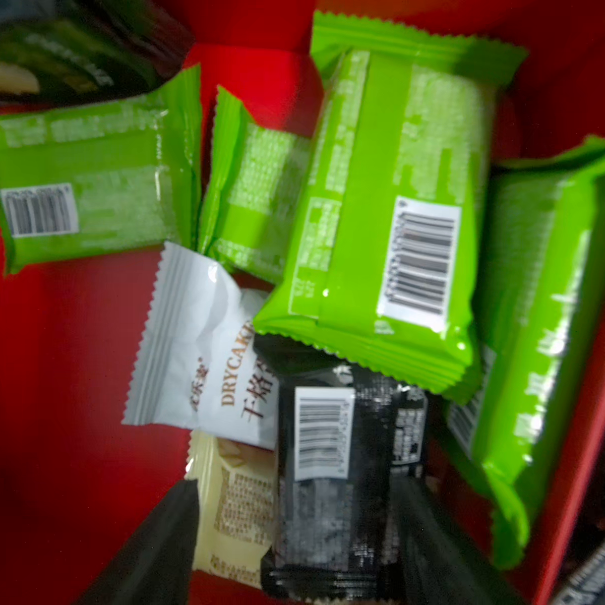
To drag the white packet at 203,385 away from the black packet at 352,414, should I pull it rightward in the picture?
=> No
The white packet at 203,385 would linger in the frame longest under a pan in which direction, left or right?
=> Left
